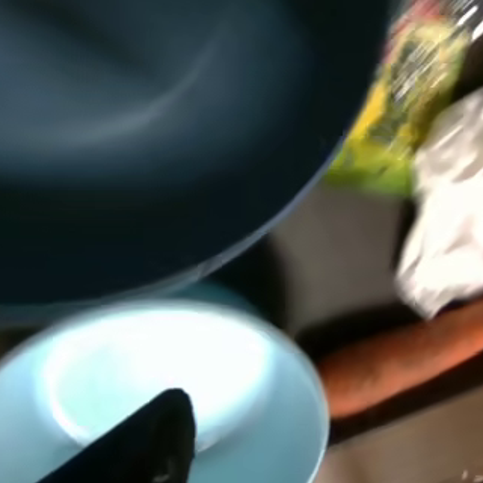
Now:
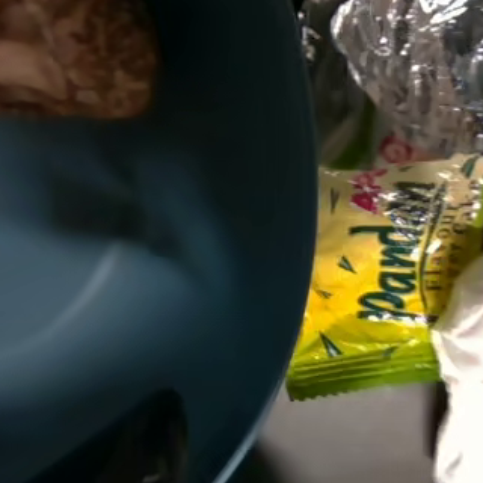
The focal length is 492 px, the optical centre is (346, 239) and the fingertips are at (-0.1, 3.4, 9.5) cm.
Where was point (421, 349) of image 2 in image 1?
[402, 173]
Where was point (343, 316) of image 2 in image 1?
[360, 133]
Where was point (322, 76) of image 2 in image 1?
out of view
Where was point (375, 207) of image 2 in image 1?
[390, 58]
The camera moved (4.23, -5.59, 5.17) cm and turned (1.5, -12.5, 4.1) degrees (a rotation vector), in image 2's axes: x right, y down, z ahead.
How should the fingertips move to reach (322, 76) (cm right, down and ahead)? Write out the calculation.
In image 1: out of view, so can't triangulate
Depth by eye ≈ 10.7 cm
Right of the camera = (x - centre x) * depth / focal length = (322 - 346) * 10.7 / 492 = -0.5 cm
Down from the camera = (y - centre y) * depth / focal length = (76 - 239) * 10.7 / 492 = -3.5 cm
From the fingertips = (right, down, depth) - fingertips = (-0.5, -3.5, 10.7) - (-0.1, 3.4, 9.5) = (-0.4, -6.9, 1.2) cm
Would closing now pinch that exact spot? no
